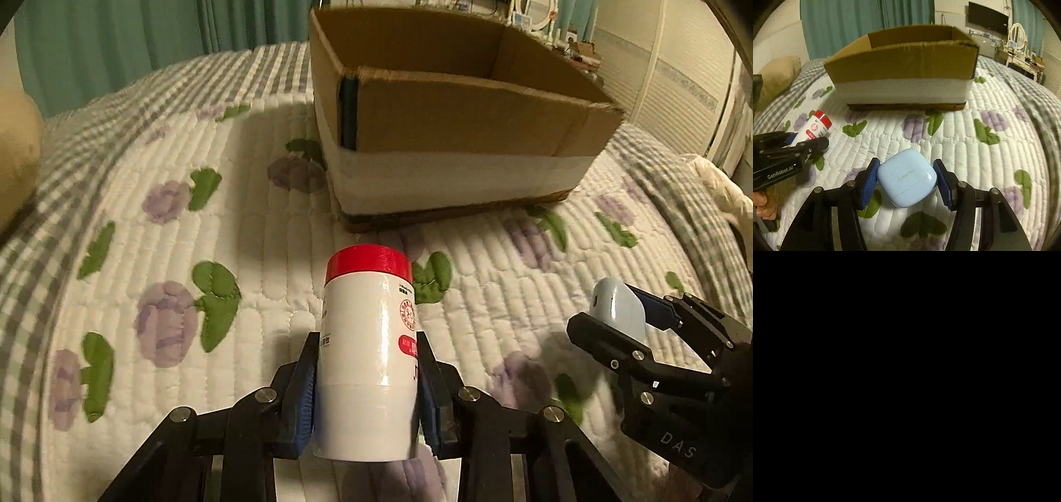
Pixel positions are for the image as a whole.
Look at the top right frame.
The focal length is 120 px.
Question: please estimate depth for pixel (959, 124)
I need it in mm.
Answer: About 151 mm.

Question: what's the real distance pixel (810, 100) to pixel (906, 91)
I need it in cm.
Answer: About 25.9 cm.

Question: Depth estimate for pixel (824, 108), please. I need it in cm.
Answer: About 21.3 cm.

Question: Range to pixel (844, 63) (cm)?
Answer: About 12.4 cm.

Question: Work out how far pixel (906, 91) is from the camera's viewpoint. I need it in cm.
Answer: About 15.7 cm.

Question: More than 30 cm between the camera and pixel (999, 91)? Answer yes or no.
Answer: No.

